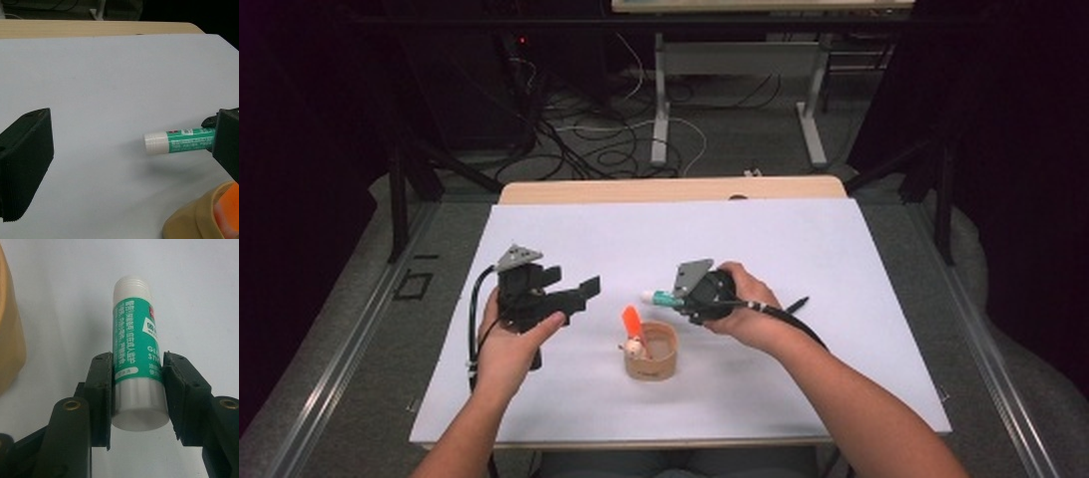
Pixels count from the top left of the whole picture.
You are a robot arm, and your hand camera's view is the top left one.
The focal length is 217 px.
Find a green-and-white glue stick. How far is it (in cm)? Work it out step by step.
Pixel: (179, 140)
Endpoints: (179, 129), (181, 151)
Apparent size = √((181 − 179)² + (151 − 129)²) = 22 px
True size ≈ 2.4 cm
Depth = focal length × true size ÷ apparent size = 217 × 2.4 ÷ 22 = 23.7 cm
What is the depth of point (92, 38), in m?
0.423
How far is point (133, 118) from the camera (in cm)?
31.4
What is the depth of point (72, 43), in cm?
39.5
